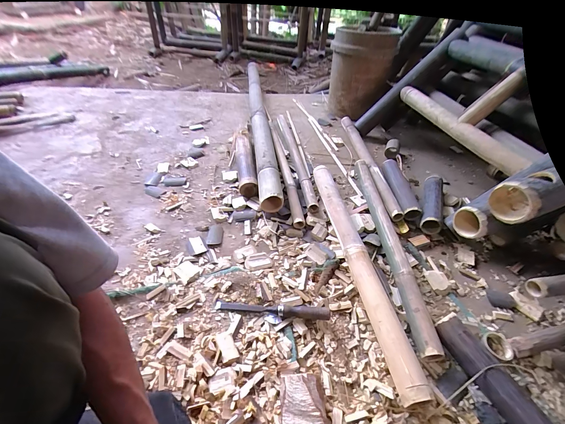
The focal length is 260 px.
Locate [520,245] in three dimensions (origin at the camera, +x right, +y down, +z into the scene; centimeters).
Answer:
(67.8, 9.4, 75.0)

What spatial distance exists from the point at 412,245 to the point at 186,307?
595 millimetres

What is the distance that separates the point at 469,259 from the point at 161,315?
765 millimetres

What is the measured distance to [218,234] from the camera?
0.722 m

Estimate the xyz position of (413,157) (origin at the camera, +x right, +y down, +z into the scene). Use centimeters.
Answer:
(52.8, -22.1, 105.8)

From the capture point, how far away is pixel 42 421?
225 mm

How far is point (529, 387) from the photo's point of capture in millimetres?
489

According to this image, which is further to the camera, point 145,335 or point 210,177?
point 210,177

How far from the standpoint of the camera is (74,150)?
98.3 cm

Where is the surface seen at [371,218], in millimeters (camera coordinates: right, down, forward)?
(267, 18, 790)

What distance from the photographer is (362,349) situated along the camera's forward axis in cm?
52.7

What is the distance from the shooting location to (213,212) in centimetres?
78.0

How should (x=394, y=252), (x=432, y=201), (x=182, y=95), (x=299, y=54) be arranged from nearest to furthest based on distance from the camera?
1. (x=394, y=252)
2. (x=432, y=201)
3. (x=182, y=95)
4. (x=299, y=54)

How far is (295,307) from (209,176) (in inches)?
21.94

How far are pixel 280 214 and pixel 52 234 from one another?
0.577 m

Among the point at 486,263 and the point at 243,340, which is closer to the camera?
the point at 243,340

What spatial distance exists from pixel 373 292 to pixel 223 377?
1.093ft

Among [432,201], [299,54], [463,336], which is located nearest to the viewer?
[463,336]

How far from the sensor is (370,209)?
776mm

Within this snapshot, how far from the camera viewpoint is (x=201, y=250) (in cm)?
67.7

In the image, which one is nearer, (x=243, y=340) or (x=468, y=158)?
(x=243, y=340)

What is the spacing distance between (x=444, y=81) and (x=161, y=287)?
4.187 ft

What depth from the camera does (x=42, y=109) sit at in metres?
1.161
